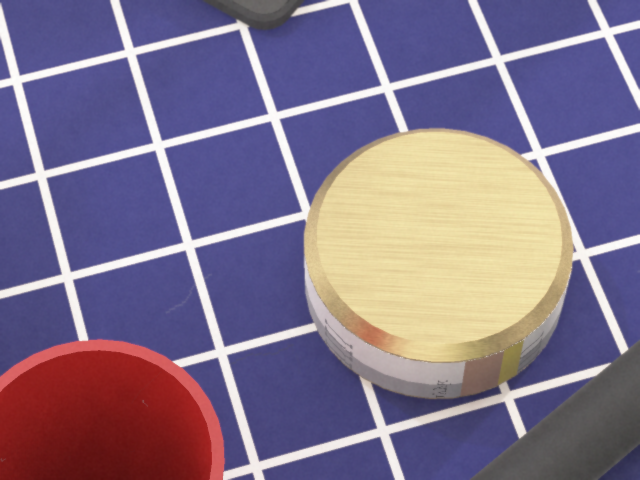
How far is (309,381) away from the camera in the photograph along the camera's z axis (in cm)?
55.2

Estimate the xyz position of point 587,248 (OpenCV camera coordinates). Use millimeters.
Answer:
(90, 3, 575)

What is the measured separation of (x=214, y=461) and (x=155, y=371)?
31mm

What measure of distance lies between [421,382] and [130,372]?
4.87 inches

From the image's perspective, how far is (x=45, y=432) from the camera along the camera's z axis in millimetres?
457

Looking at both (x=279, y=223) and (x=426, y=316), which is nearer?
(x=426, y=316)

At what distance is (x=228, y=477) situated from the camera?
0.535 meters

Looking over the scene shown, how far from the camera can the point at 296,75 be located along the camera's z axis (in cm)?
61.2

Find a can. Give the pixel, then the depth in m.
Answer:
(436, 262), 0.533 m

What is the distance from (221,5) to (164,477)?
205 millimetres

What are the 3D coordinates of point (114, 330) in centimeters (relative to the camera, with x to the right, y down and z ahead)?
(-6.7, 3.0, 56.1)

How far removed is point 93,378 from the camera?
445mm

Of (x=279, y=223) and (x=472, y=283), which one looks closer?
(x=472, y=283)

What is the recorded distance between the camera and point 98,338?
0.560m

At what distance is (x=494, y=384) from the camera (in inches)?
21.39

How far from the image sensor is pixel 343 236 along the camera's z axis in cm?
53.8

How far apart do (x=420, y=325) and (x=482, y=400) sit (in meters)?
0.042

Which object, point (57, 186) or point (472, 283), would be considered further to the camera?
point (57, 186)
